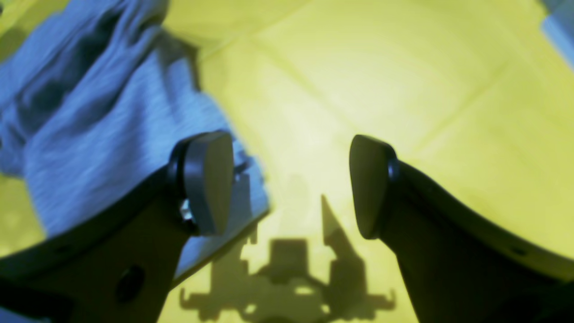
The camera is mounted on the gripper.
The camera sees the surface at (35, 94) at a depth of 20.8 centimeters.
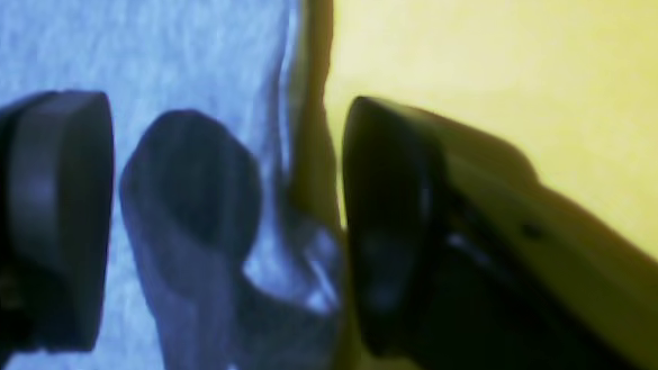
The camera sees the surface at (632, 158) at a depth of 10.8 centimeters.
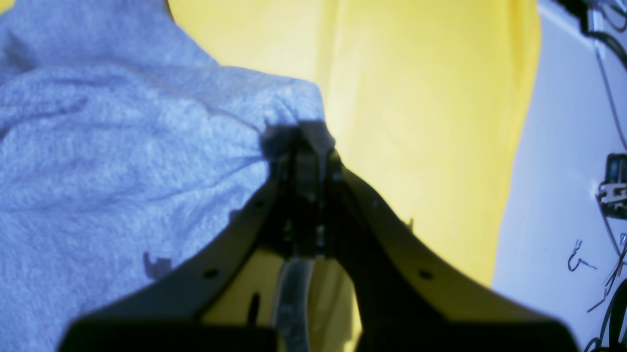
The camera sees the surface at (420, 137) at a depth of 24.8 centimeters.
